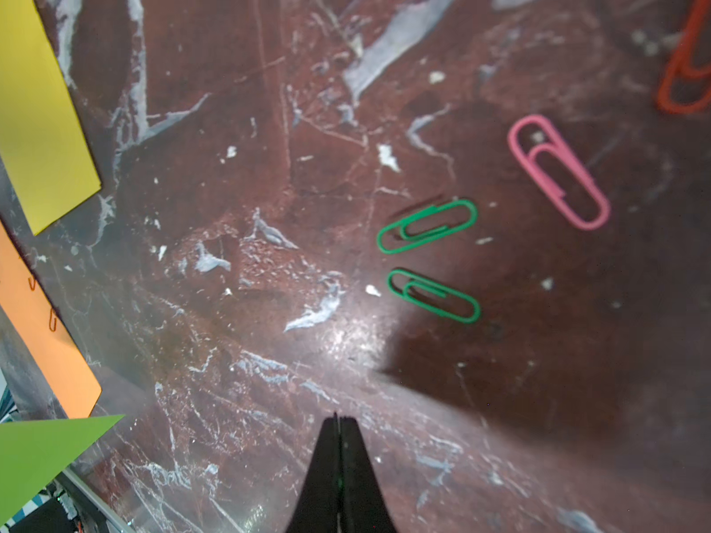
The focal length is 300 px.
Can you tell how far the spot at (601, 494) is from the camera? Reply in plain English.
The spot at (601, 494) has a depth from the camera of 8.7 cm.
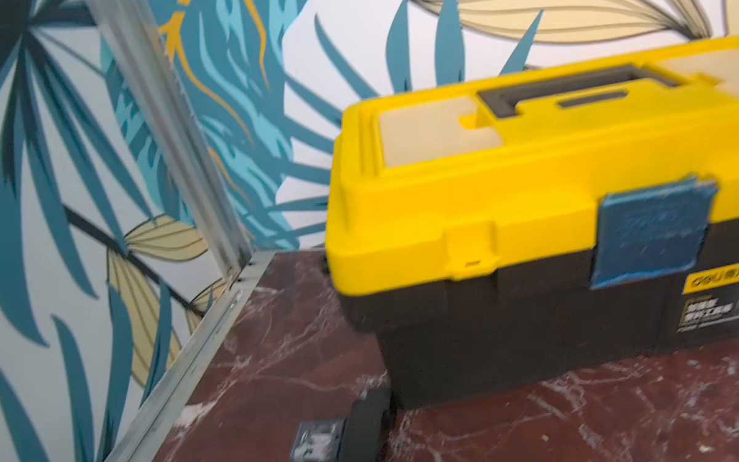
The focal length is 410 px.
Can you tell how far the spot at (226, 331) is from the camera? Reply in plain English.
The spot at (226, 331) has a depth from the camera of 43.9 cm.
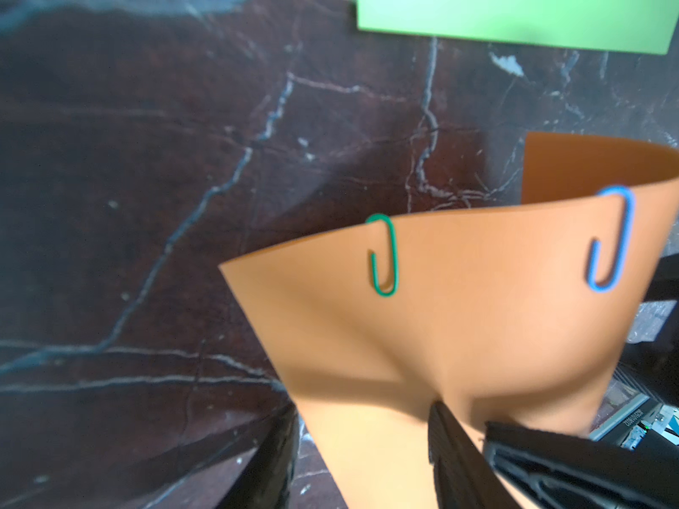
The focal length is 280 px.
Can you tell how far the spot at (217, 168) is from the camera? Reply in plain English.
The spot at (217, 168) has a depth from the camera of 6.3 cm.
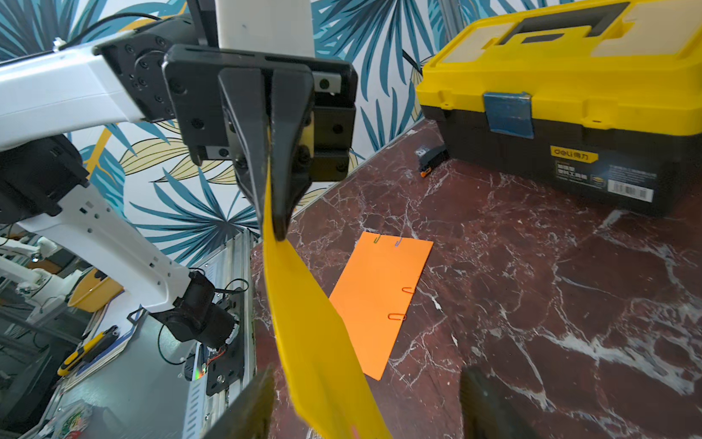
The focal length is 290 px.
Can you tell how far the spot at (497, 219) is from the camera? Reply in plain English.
The spot at (497, 219) has a depth from the camera of 43.1 cm.
